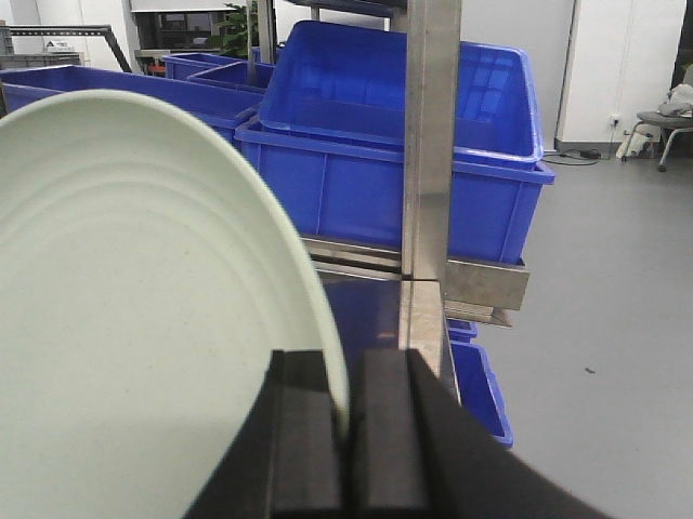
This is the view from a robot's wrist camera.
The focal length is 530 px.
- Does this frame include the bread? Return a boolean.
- False
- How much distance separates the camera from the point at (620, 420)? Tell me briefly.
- 1617 millimetres, roughly.
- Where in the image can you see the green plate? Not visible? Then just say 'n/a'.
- (140, 324)
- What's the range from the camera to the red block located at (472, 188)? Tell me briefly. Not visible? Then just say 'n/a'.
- n/a
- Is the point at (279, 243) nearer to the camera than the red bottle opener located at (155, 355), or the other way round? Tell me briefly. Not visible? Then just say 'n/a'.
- n/a
